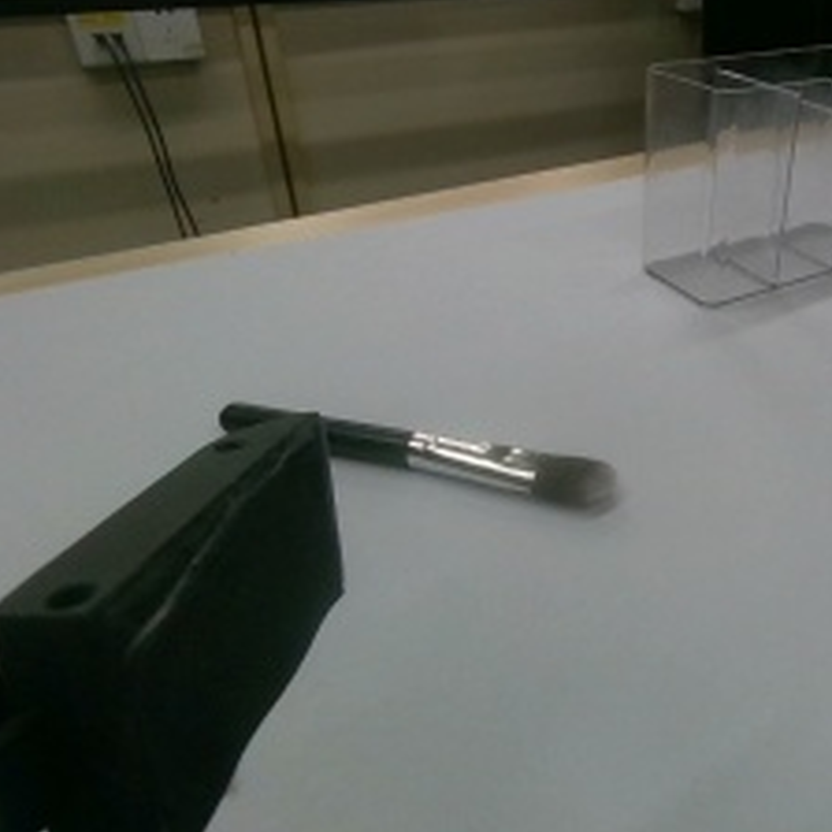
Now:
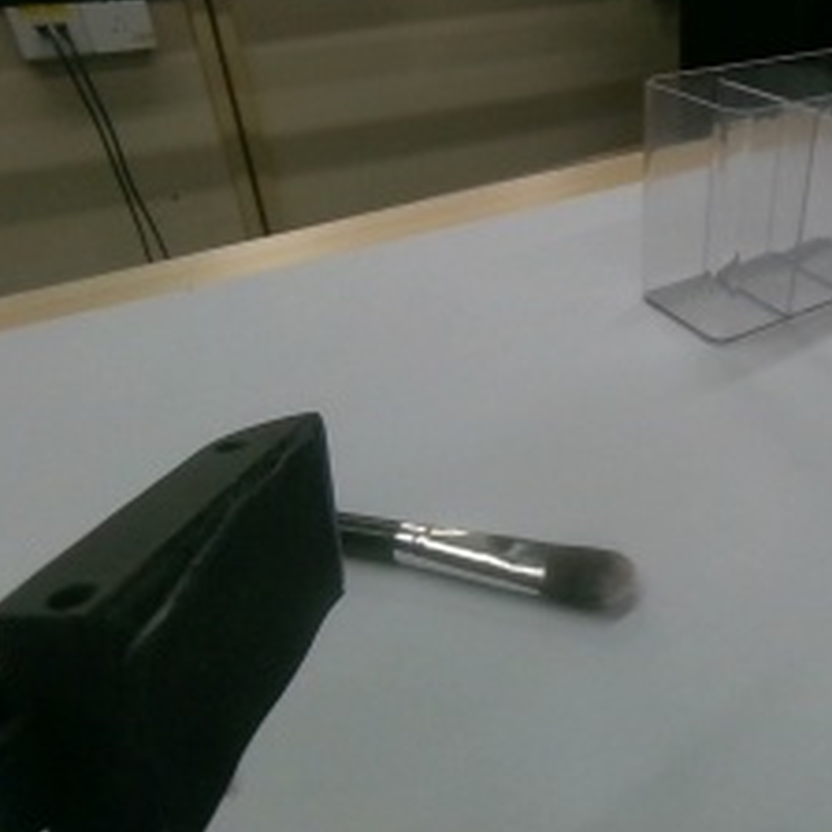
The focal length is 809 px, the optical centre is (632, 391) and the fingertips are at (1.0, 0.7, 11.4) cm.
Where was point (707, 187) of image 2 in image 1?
[702, 168]
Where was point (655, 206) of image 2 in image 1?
[654, 183]
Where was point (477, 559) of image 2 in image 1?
[477, 463]
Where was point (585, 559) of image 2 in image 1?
[572, 465]
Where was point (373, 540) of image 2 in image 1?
[388, 446]
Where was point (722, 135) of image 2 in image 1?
[715, 116]
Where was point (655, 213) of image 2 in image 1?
[654, 190]
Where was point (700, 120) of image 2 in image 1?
[697, 105]
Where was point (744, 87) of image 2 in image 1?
[739, 76]
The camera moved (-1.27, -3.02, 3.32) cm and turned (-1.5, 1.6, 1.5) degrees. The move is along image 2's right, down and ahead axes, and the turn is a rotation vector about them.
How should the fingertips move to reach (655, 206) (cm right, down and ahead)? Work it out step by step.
Same point in image 1: (654, 183)
Lens distortion: small
Without the rotation = (654, 183) rotated by (1.5, -1.6, -1.5) degrees = (626, 160)
Shift in y = 160 - 206 = -46 px
Pixels from centre = 160 - 391 = -231 px
Depth = (focal length * move down - pixels from centre * move ahead) / shift = (809 * (-3.02) - (-231) * 3.32) / (-46) = (-2443.18 - (-766.92)) / (-46) = -1676.26 / (-46) = 36.4 cm
Right of the camera = (x - centre x) * depth / focal length = (655 - 632) * 36.4 / 809 = 1.0 cm
Down from the camera = (y - centre y) * depth / focal length = (206 - 391) * 36.4 / 809 = -8.3 cm
Offset = (right, down, depth) - fingertips = (1.0, -8.3, 36.4) - (1.0, 0.7, 11.4) = (0.0, -9.0, 25.0) cm
Is that point where the fingertips would close? no
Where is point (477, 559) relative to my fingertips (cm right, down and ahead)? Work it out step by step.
Same point in image 1: (477, 463)
Lens distortion: small
Without the rotation = (477, 463) rotated by (1.5, -1.6, -1.5) degrees = (455, 446)
Shift in y = 446 - 559 = -113 px
Pixels from centre = 446 - 391 = 55 px
Depth = (focal length * move down - pixels from centre * move ahead) / shift = (809 * (-3.02) - 55 * 3.32) / (-113) = (-2443.18 - 182.6) / (-113) = -2625.78 / (-113) = 23.2 cm
Right of the camera = (x - centre x) * depth / focal length = (477 - 632) * 23.2 / 809 = -4.4 cm
Down from the camera = (y - centre y) * depth / focal length = (559 - 391) * 23.2 / 809 = 4.8 cm
Offset = (right, down, depth) - fingertips = (-4.4, 4.8, 23.2) - (1.0, 0.7, 11.4) = (-5.4, 4.1, 11.8) cm
Is that point where the fingertips would close? no
